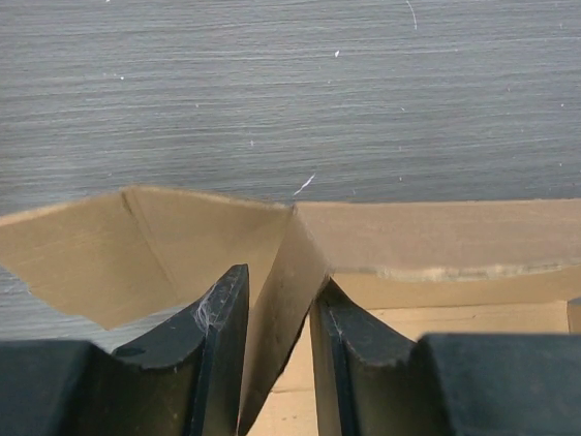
Camera distance of the surface at column 480, row 399?
1.2 inches

Between the surface at column 311, row 274 and the surface at column 297, row 191, which is further from where the shot was taken?
the surface at column 297, row 191

From the camera, how far is the surface at column 367, row 300?
12.0 inches

What's the distance to the surface at column 32, row 35 from the camera position?
13.0 inches

